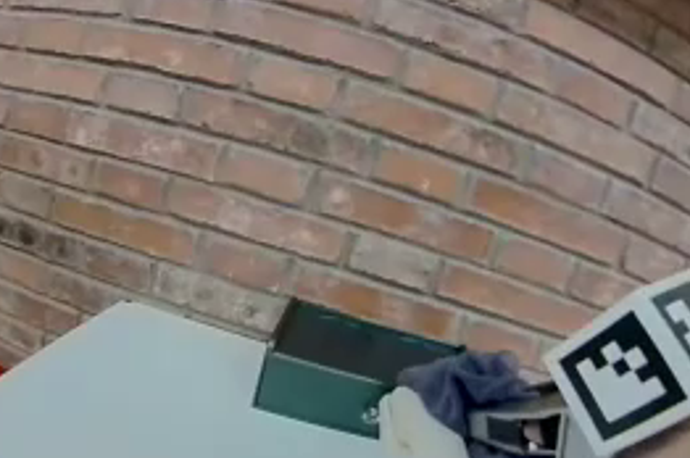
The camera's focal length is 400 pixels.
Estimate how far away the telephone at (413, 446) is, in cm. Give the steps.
Actual size ≈ 6.3 cm
Opposite edges: (386, 454), (460, 434)
Size in the image = √((460 - 386)² + (454 - 434)²) = 77 px
Distance from the camera = focal length × actual size / size in the image = 400 × 6.3 / 77 = 32.7 cm
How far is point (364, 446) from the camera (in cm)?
40.0
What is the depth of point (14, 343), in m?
0.53
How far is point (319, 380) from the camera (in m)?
0.39
